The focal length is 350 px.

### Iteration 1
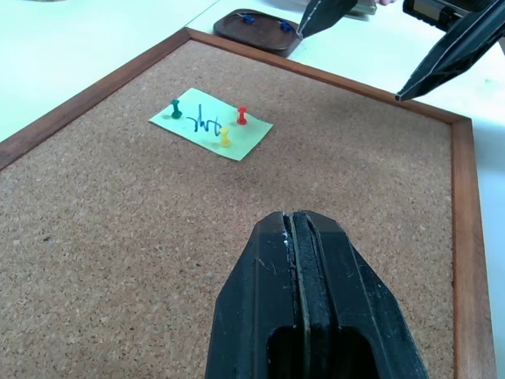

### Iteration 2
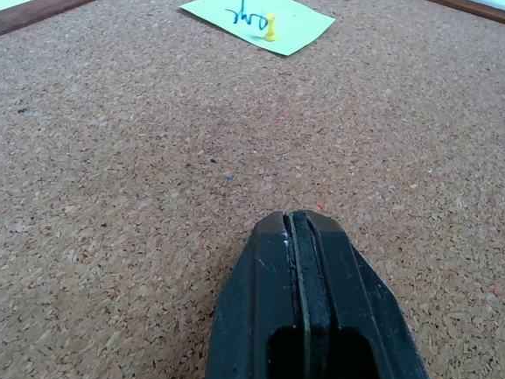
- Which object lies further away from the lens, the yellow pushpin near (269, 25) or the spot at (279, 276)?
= yellow pushpin near (269, 25)
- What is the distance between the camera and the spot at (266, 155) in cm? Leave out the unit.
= 12.8
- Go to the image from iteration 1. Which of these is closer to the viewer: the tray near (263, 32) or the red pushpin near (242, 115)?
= red pushpin
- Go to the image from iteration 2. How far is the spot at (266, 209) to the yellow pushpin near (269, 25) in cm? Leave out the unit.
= 13.0
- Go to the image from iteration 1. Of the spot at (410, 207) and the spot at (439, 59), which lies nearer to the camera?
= spot at (439, 59)
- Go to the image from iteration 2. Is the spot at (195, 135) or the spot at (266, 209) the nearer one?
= spot at (266, 209)
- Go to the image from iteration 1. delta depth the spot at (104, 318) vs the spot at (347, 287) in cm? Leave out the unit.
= 8.6
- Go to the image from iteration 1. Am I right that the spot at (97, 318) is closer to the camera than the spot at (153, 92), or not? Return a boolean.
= true
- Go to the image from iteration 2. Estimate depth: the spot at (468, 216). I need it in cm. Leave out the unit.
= 11.6
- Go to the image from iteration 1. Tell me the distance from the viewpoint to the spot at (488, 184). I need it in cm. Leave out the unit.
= 26.3
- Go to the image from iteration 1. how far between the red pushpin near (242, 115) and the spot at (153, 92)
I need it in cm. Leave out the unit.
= 7.9
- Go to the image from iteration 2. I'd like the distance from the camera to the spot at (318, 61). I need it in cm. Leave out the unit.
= 17.7
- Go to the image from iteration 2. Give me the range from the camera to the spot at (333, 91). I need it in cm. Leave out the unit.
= 16.0
